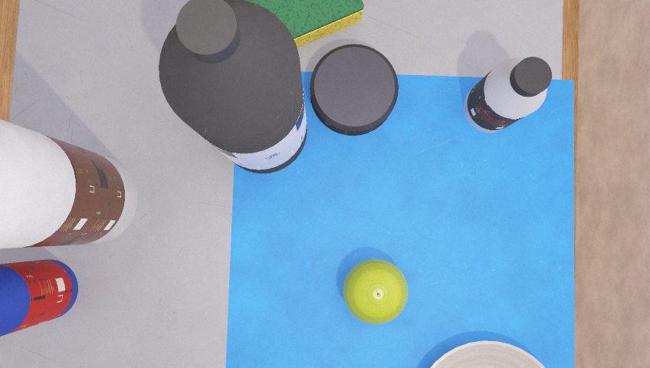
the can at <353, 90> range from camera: 58.0 cm
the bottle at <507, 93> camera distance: 51.0 cm
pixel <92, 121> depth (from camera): 61.0 cm
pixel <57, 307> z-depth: 55.5 cm
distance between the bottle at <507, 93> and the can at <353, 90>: 14.4 cm
